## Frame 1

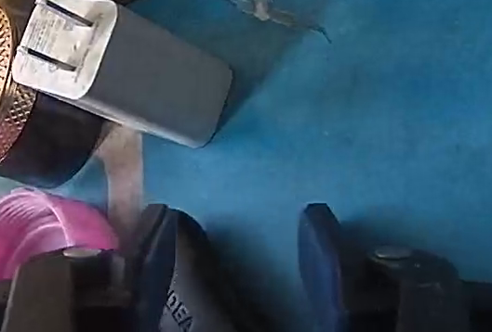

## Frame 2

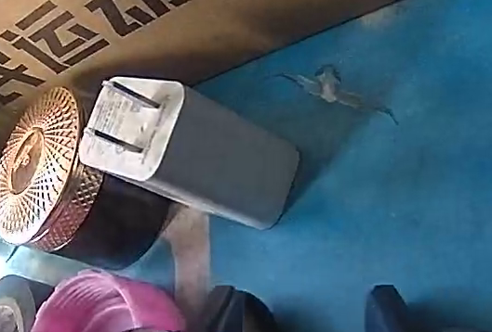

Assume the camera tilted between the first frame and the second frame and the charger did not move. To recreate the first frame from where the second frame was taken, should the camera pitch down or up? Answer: down
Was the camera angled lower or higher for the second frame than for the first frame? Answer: higher
